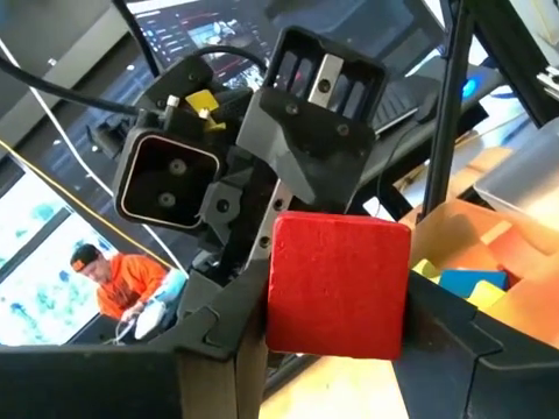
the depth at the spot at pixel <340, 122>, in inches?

6.6

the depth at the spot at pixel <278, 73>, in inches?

7.3

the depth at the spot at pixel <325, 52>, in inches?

6.9

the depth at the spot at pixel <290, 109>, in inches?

6.5

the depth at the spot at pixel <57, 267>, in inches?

110.1

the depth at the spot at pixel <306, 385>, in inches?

19.2

